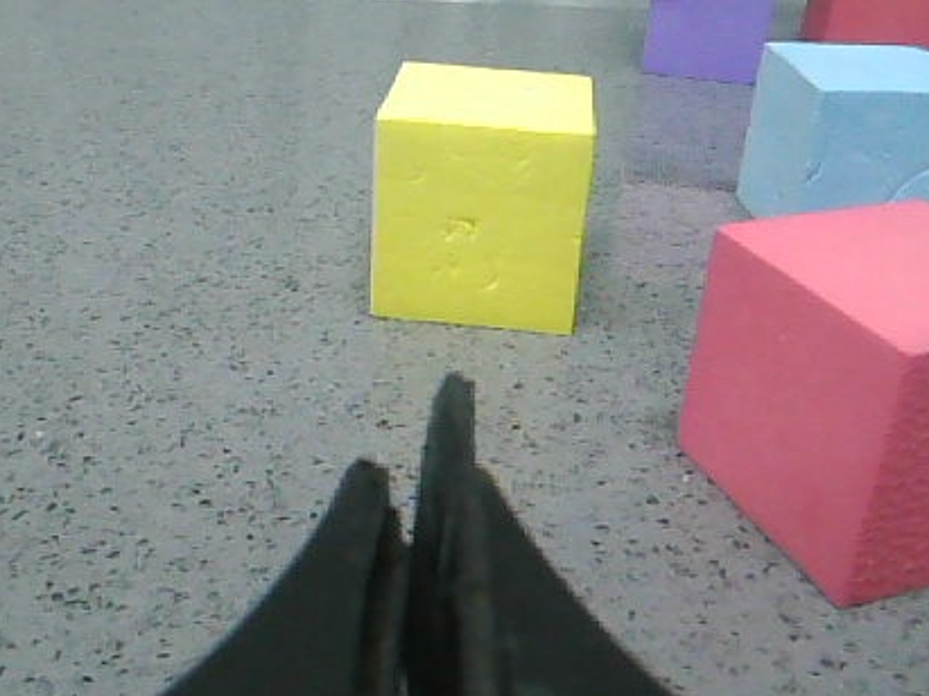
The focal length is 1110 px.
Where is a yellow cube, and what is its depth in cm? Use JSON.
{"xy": [484, 197], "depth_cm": 30.7}
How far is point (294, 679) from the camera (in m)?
0.075
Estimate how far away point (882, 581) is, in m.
0.223
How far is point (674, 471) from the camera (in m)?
0.264
